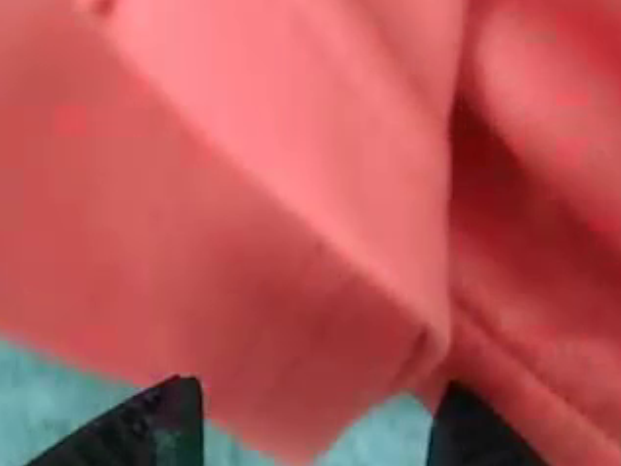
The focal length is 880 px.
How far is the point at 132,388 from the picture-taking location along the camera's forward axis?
13.6cm

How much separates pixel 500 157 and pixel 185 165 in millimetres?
44

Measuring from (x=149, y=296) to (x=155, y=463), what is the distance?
1.09 inches

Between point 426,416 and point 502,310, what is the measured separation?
2.2cm

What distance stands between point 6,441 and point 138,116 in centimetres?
6.4

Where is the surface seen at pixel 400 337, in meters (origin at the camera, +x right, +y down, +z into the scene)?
(0.013, 0.016, 0.133)

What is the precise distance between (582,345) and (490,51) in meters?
0.05

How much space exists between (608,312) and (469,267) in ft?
0.07

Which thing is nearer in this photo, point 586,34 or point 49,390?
point 586,34

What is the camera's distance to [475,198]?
12.7 centimetres

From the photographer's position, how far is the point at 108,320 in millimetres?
132

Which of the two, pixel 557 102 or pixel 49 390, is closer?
pixel 557 102

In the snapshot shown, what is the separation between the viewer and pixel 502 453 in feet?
0.38

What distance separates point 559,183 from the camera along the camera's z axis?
123 millimetres

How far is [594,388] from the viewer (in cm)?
13.5

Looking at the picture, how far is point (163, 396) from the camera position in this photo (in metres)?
0.12

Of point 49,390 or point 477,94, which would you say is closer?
point 477,94

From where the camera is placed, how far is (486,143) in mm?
122

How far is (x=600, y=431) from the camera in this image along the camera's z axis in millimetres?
137

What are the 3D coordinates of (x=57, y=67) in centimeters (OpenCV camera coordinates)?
(-3.4, -2.2, 11.9)

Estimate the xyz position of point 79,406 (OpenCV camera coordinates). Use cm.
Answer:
(-3.8, 2.9, 14.3)
